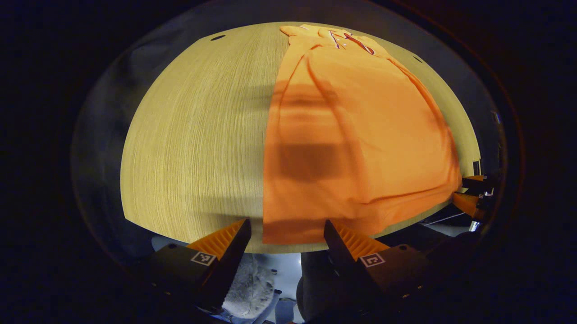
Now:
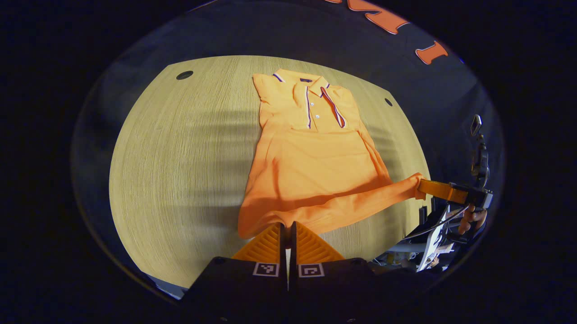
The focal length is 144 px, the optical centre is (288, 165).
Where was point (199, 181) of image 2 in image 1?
[230, 77]
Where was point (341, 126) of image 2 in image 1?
[370, 53]
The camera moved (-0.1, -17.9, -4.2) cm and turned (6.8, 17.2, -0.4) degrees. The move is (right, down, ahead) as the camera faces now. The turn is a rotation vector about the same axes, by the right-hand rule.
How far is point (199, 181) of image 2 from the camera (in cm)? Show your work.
Same point in image 1: (230, 77)
Lens distortion: too large to triangulate
Depth ≈ 20.9 cm
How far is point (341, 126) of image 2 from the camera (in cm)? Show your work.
Same point in image 1: (370, 53)
Lens distortion: too large to triangulate
Depth ≈ 33.3 cm
